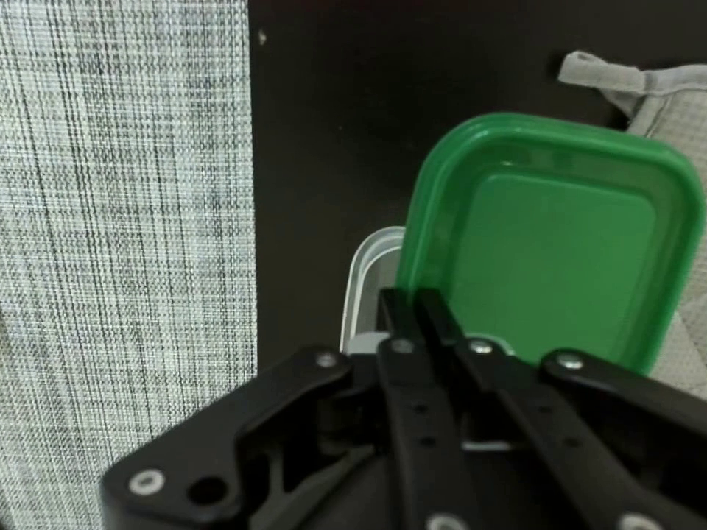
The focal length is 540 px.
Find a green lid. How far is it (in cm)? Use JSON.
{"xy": [560, 249], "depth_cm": 16.6}
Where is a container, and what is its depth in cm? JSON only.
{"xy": [358, 287], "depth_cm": 26.1}
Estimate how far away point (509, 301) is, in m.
0.171
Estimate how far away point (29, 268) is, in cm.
28.3
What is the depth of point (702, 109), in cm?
23.5
